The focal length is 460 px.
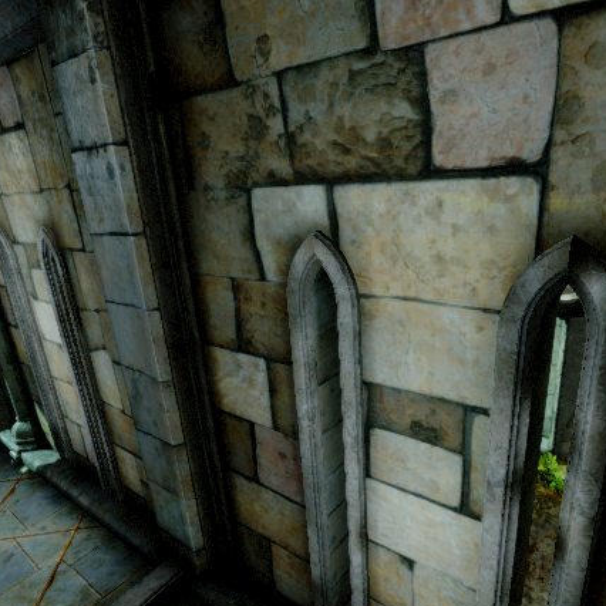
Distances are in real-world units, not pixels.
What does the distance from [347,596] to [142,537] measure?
1.91 metres

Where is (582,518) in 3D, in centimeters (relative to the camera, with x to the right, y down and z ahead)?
(98, 76, 152)

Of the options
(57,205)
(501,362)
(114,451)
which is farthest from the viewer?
(114,451)

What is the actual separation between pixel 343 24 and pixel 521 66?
66 centimetres

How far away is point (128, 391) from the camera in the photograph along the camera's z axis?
312 cm

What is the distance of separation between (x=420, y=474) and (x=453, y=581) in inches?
21.7

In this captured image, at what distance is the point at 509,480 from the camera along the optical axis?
1.68 m

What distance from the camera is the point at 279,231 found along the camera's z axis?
214cm

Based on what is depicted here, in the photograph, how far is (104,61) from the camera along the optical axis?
2.38 metres

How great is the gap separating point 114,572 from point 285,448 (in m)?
2.23

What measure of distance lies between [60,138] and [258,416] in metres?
2.29

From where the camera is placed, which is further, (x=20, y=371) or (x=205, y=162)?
(x=20, y=371)

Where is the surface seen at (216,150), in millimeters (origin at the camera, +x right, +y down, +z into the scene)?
(-412, -722, 2263)

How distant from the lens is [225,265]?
2.44m

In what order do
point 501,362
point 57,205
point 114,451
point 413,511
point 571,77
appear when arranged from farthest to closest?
point 114,451
point 57,205
point 413,511
point 501,362
point 571,77

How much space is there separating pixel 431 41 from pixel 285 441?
1955mm

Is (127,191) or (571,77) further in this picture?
(127,191)

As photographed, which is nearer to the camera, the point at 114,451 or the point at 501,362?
the point at 501,362

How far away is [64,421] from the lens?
4.67m

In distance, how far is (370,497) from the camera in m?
2.20

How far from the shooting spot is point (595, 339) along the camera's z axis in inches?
55.7

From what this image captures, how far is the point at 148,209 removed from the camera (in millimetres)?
2598

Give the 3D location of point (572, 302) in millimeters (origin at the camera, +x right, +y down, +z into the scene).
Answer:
(6770, 30, 11418)
